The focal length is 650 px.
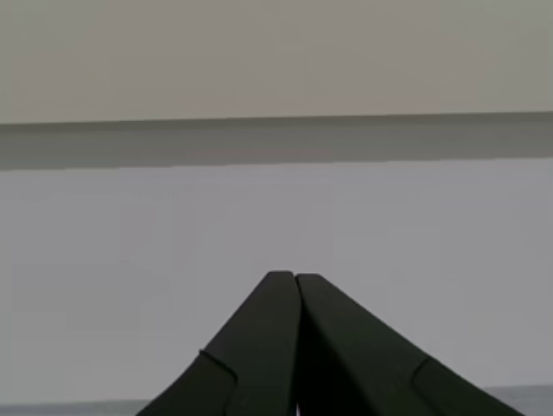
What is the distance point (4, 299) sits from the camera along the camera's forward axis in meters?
0.539

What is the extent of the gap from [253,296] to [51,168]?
437mm

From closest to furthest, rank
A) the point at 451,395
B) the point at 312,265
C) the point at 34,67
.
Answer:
the point at 451,395, the point at 34,67, the point at 312,265

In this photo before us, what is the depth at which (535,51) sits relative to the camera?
1.483ft

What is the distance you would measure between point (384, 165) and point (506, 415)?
46.3 centimetres

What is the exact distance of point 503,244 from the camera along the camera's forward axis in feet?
1.823

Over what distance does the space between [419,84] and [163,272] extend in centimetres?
25.3

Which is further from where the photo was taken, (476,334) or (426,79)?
(476,334)

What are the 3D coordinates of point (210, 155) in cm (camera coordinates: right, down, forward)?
(-5.1, -4.1, 50.2)

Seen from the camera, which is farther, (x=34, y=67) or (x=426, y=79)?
(x=426, y=79)

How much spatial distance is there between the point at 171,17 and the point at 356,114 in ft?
0.472

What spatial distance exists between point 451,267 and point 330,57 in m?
0.224

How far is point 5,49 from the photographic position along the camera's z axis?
0.409 meters

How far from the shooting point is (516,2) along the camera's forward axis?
1.423 feet

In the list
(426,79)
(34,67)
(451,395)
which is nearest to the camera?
(451,395)

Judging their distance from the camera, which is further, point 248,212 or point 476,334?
point 476,334

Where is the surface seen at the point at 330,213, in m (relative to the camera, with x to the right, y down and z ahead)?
(0.043, 0.005, 0.531)

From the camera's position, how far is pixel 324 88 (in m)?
0.448

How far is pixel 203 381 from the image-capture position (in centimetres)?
6.8

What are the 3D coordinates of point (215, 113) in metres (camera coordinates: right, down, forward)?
(-0.042, -0.065, 0.447)

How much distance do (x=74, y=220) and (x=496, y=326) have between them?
374 mm

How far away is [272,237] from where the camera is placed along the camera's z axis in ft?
1.757

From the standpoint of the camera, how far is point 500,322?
1.926ft
